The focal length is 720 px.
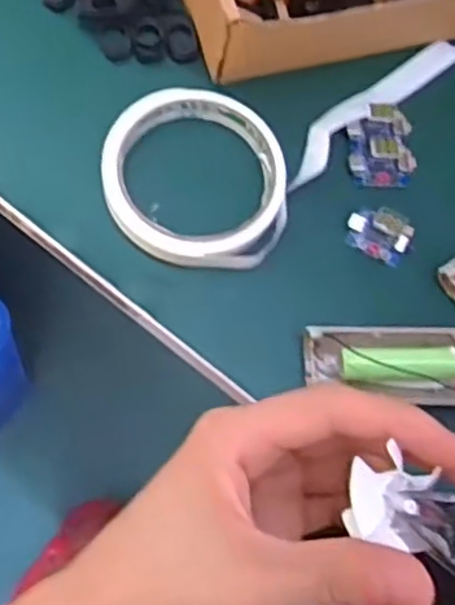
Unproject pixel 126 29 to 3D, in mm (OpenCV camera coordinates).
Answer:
(-57, -156, 391)

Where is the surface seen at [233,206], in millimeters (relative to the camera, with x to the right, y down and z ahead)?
(2, -51, 378)

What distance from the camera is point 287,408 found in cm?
25.8

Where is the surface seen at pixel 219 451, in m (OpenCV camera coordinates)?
(-0.004, 0.050, 0.262)

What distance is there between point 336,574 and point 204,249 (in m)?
0.16

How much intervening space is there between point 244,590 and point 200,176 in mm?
209

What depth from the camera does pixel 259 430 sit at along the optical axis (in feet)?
0.85

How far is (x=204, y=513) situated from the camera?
25.6cm

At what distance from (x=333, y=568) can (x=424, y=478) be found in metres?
0.04

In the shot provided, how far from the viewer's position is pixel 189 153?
38.5 centimetres

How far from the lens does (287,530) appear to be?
0.30 meters

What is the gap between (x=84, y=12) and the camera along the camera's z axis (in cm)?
38.7

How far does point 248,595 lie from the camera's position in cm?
24.5

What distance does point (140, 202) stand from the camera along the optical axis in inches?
14.56

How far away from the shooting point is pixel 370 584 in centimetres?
24.0

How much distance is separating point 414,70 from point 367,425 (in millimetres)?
243
